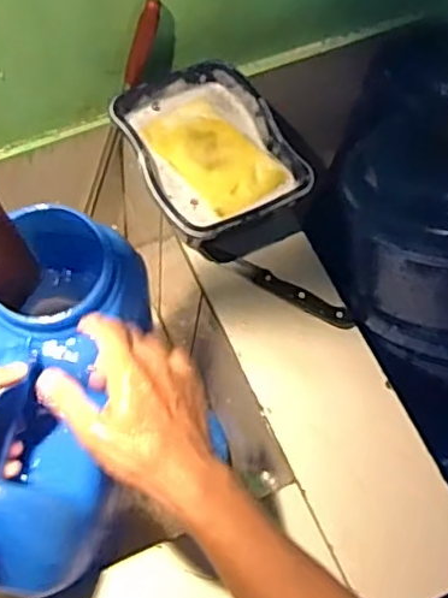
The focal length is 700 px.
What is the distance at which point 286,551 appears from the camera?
45.7 cm

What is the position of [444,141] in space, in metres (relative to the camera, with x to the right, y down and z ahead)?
(0.202, -0.146, 0.653)

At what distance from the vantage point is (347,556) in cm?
68.2

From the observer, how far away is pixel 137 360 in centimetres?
49.3

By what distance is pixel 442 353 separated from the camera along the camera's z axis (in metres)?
0.696

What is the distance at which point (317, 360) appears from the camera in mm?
735

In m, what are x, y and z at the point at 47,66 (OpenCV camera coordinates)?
(-0.195, -0.257, 0.742)

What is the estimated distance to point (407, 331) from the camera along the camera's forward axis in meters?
0.715

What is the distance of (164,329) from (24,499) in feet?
1.936

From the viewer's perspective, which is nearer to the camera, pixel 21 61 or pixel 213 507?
pixel 213 507

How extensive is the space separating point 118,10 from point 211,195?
0.220m

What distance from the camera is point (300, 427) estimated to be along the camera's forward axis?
716mm

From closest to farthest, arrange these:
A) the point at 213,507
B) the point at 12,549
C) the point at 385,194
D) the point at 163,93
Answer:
the point at 213,507 → the point at 12,549 → the point at 385,194 → the point at 163,93

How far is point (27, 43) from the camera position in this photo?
0.700 meters

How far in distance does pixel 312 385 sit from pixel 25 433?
29.6cm

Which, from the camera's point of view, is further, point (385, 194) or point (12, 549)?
point (385, 194)

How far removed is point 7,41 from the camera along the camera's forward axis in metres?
0.683

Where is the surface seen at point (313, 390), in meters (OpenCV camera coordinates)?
(0.089, 0.092, 0.725)

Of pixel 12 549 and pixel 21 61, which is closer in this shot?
pixel 12 549

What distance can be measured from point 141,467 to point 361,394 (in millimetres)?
323

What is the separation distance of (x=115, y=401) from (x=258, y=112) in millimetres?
420

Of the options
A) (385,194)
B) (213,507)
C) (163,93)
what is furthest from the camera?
(163,93)

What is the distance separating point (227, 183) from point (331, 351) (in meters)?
0.209
